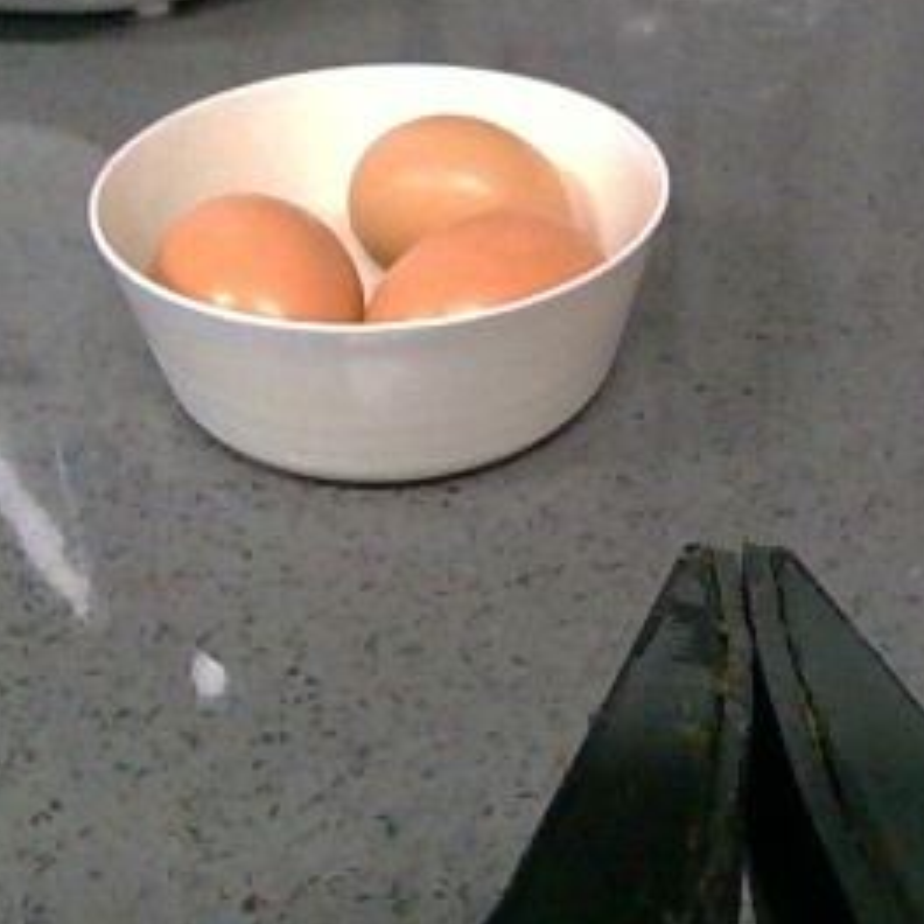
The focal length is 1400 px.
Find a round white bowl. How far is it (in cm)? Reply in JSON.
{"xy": [428, 397], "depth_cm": 25.6}
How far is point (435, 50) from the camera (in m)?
0.481
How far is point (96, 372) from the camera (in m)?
0.312
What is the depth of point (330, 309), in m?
0.270
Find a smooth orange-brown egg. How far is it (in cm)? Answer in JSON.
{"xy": [250, 253], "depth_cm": 27.1}
